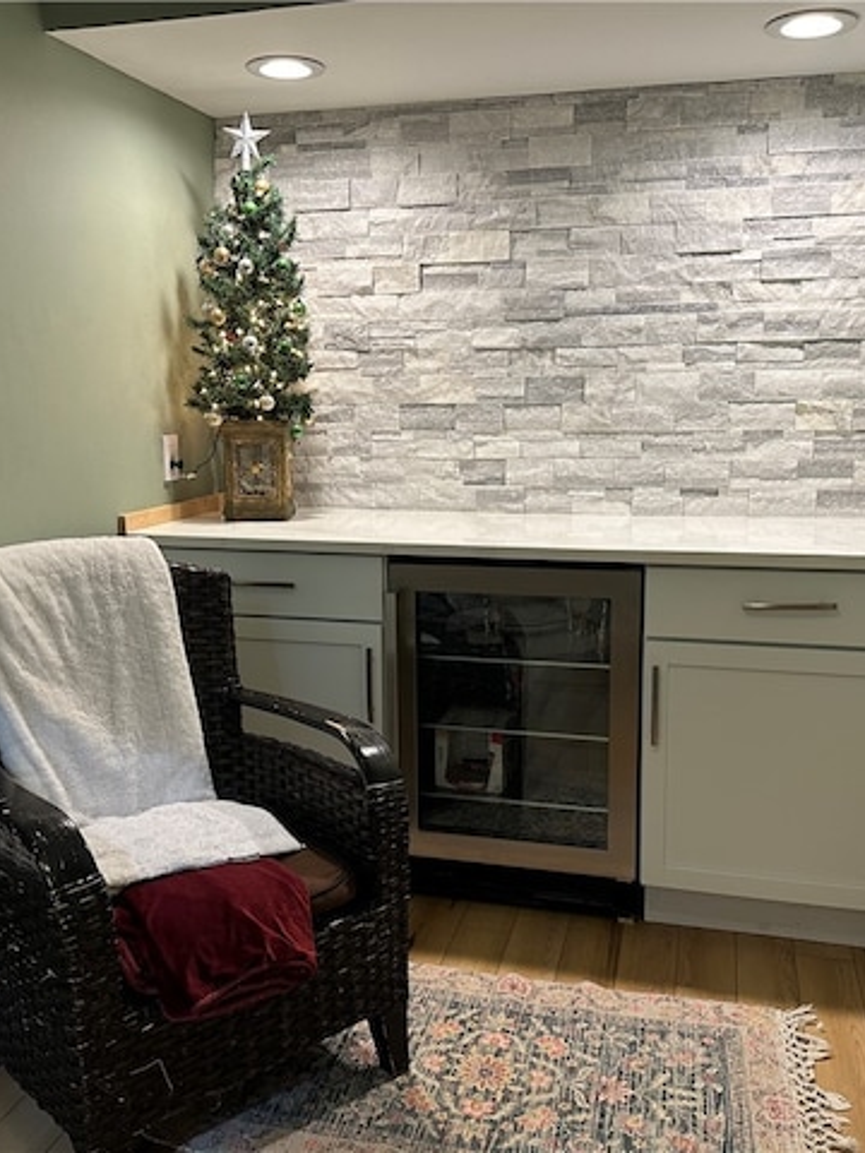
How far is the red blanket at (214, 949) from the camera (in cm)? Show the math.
Endpoints: (118, 960), (314, 925)
Real span ≈ 29.6 cm
Span in the image = √((314 - 118)² + (960 - 925)²) = 199 px
Focal length ≈ 1080 px
Depth = focal length × real span / span in the image = 1080 × 29.6 / 199 = 160.6 cm
